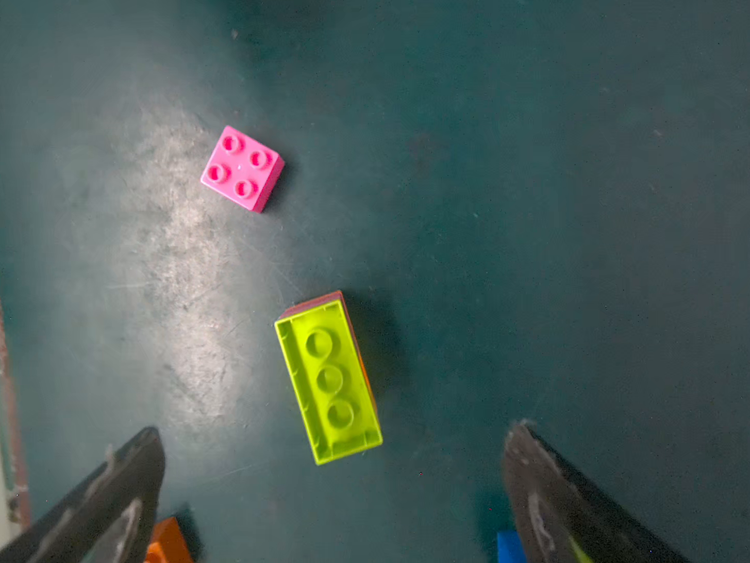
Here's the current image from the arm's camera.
[request] The magenta brick seen at x=244, y=165: how wide in m?
[reply] Best guess: 0.036 m.
[request] What depth does the camera see the magenta brick seen at x=244, y=165 at in m?
[reply] 0.187 m or so.
